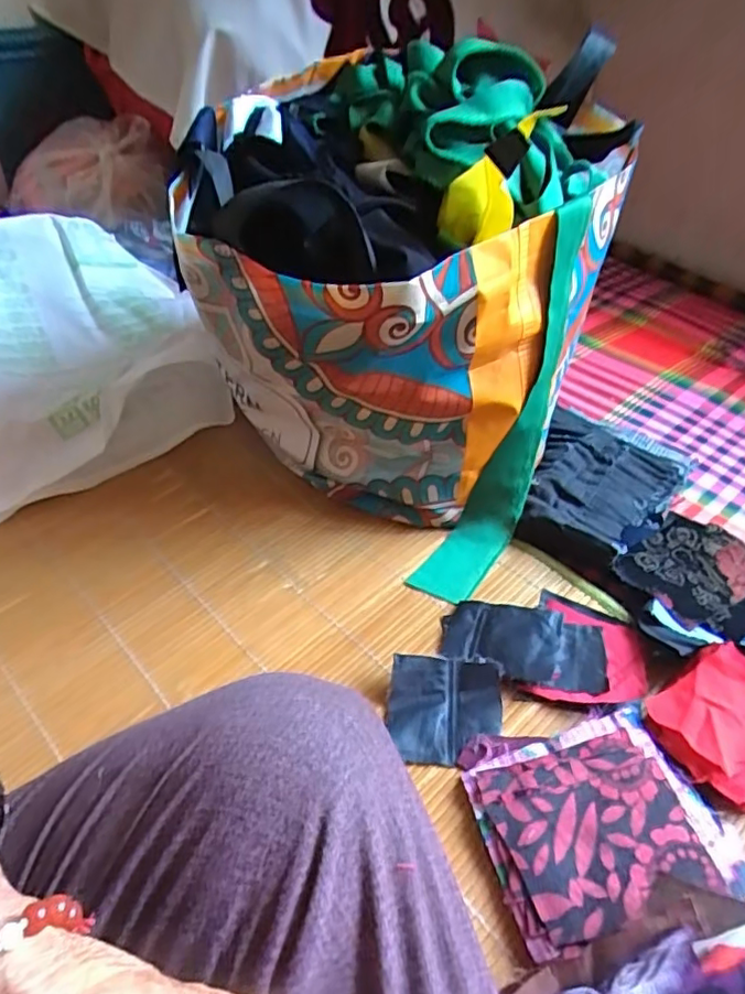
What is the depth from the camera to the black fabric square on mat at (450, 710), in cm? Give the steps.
Edge pixels: (385, 710), (502, 710)
Actual span parallel to the image plane ≈ 7.7 cm
Apparent span = 502 − 385 = 117 px
Focal length ≈ 630 px
Distance from the camera = focal length × actual span ÷ apparent span = 630 × 7.7 ÷ 117 = 41.5 cm
